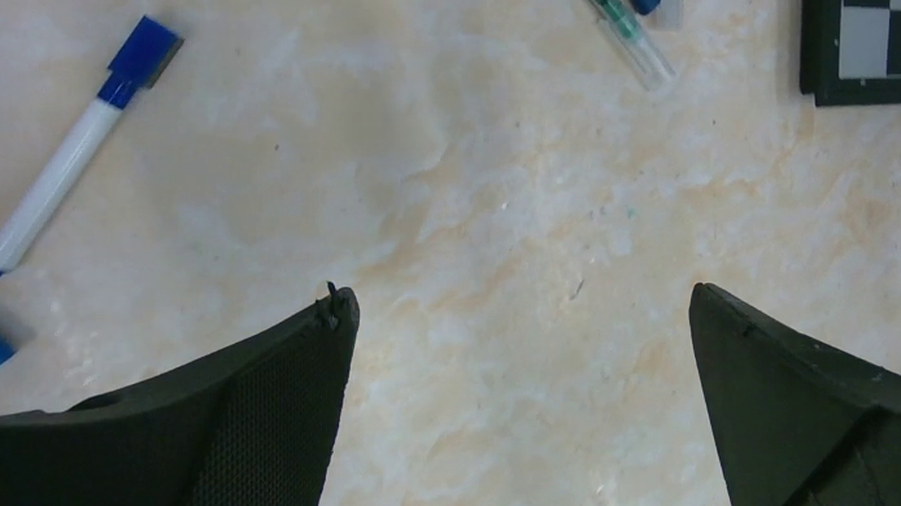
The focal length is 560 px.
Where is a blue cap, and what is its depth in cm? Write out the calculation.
Pixel: (148, 49)
Edge pixels: (111, 103), (164, 28)
Apparent span = √((164 - 111)² + (103 - 28)²) = 92 px
Actual span ≈ 3.2 cm
Distance = focal length × actual span / apparent span = 560 × 3.2 / 92 = 19.5 cm
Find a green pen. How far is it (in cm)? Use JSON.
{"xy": [619, 21], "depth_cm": 26.3}
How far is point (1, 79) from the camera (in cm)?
18.8
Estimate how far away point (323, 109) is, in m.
0.226
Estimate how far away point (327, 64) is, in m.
0.224
